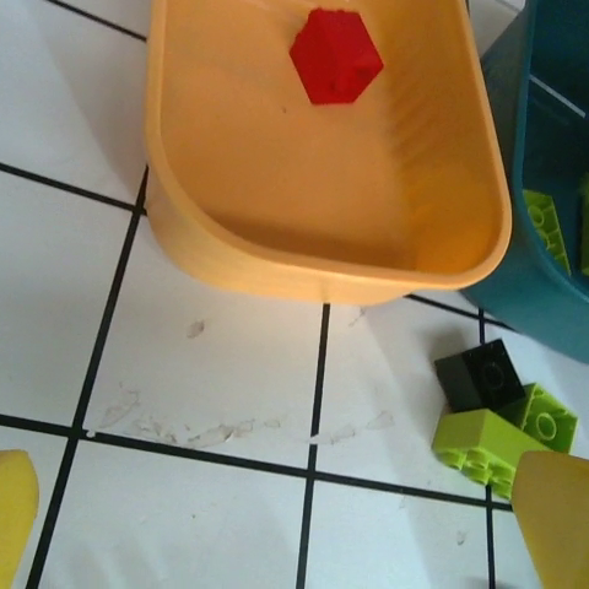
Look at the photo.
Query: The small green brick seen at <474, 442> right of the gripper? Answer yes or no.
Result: yes
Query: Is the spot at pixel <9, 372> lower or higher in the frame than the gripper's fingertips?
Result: higher
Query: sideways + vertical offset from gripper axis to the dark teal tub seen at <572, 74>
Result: right by 22.7 cm, up by 6.2 cm
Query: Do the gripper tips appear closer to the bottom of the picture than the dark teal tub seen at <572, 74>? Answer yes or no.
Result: yes
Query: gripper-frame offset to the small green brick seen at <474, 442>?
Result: right by 9.1 cm, down by 8.1 cm, forward by 9.6 cm
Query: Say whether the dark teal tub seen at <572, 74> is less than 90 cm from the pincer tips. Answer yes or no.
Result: yes
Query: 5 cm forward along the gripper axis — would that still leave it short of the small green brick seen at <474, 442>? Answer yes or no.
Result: yes
